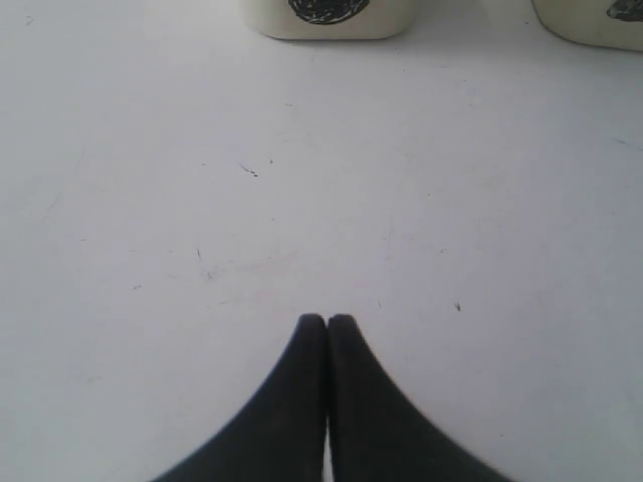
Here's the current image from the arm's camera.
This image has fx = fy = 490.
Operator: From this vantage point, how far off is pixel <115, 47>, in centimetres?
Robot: I'd estimate 40 centimetres.
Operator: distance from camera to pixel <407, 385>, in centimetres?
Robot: Maybe 22 centimetres.
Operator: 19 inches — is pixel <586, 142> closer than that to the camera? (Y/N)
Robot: Y
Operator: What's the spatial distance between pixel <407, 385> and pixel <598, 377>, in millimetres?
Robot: Around 91 millimetres, point to point.
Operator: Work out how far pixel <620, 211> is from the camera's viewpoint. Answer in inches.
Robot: 12 inches or so.
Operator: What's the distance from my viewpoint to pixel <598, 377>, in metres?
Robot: Roughly 0.23 metres.
